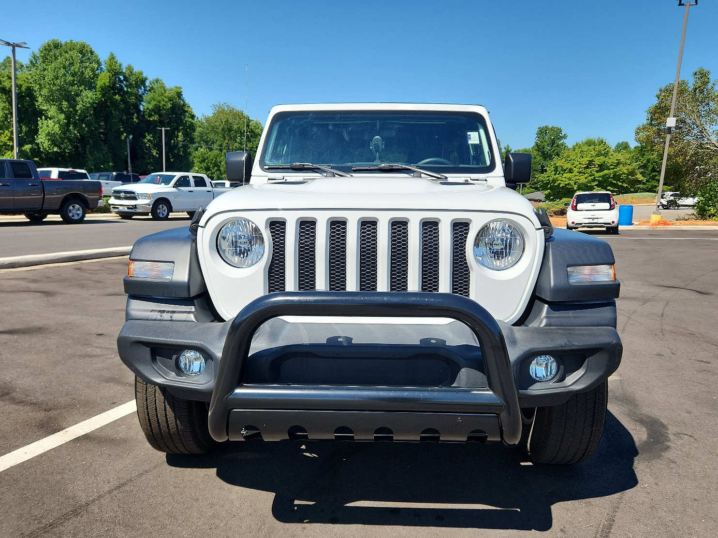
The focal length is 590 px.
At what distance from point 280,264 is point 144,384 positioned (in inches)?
35.9

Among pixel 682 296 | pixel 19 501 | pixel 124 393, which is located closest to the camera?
pixel 19 501

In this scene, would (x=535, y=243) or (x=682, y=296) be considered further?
(x=682, y=296)

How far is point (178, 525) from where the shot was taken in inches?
98.0

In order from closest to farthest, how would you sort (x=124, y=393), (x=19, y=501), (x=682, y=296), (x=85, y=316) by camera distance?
(x=19, y=501) < (x=124, y=393) < (x=85, y=316) < (x=682, y=296)

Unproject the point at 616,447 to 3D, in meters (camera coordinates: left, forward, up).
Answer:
(-1.46, 3.30, -1.02)

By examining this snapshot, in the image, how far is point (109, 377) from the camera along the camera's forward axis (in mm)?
4390

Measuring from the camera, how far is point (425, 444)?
11.0 ft

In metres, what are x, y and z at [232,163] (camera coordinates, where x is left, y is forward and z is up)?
(0.87, 4.07, 0.73)

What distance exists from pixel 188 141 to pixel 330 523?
2807 inches

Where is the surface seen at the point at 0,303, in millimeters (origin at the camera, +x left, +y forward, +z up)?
(4133, 6827, -394)

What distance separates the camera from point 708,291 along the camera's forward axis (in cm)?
861

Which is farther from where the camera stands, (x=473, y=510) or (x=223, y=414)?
(x=473, y=510)

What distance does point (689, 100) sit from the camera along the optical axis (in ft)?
98.7

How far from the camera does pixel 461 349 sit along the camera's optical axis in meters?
2.30

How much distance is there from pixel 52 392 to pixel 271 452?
5.95ft

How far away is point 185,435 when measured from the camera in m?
2.91

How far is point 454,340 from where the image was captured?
7.77ft

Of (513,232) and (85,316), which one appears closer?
(513,232)

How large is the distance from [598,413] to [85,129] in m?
55.8

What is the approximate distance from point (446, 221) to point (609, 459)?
5.54ft

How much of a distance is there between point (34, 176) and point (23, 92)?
1438 inches

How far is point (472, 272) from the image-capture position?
2555 millimetres
